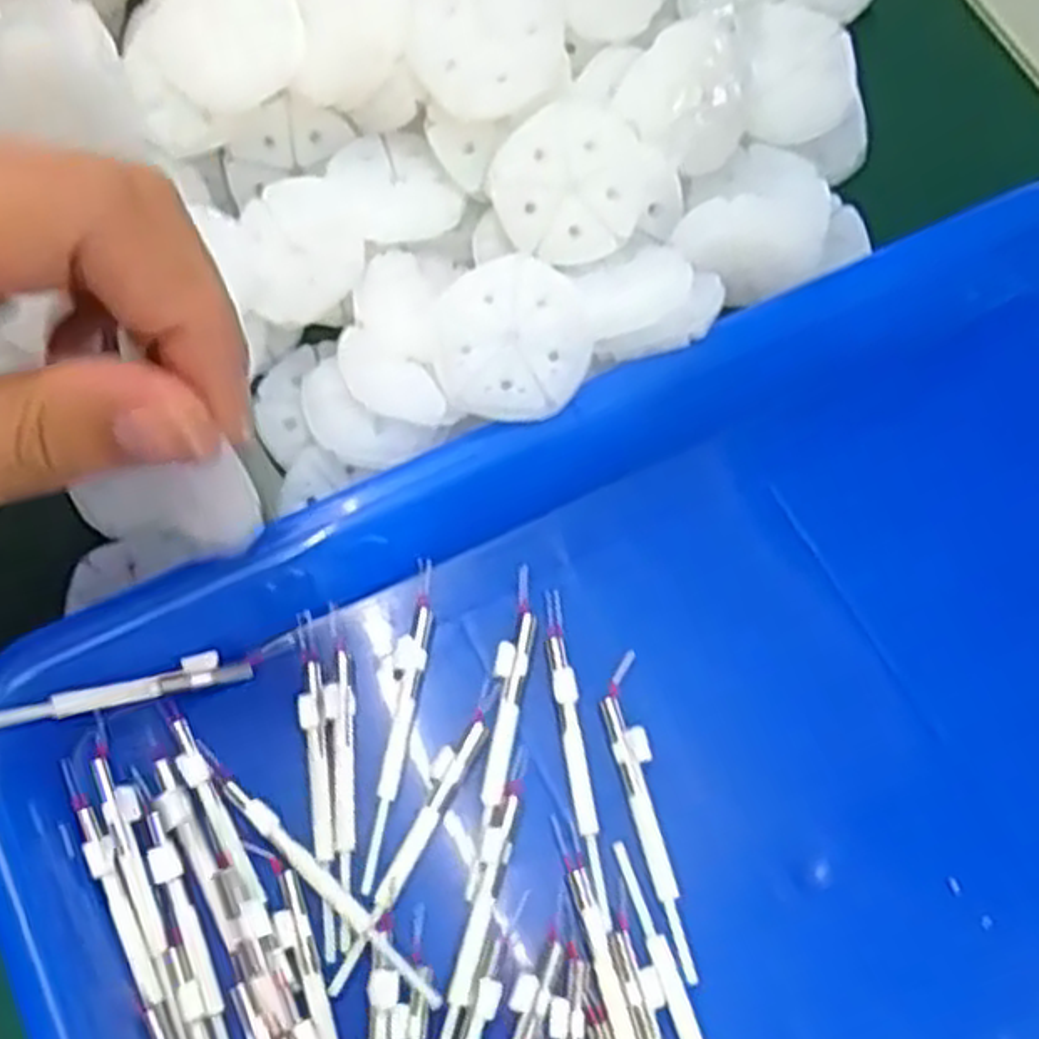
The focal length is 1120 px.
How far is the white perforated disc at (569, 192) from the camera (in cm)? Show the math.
Edges: (569, 98), (569, 265)
True span: about 4.3 cm
Span in the image = 265 - 98 = 167 px
Depth = focal length * true span / span in the image = 1120 * 4.3 / 167 = 28.8 cm
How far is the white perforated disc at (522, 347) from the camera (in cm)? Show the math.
Edges: (514, 253), (514, 422)
True span: about 4.0 cm
Span in the image = 422 - 253 = 169 px
Depth = focal length * true span / span in the image = 1120 * 4.0 / 169 = 26.5 cm
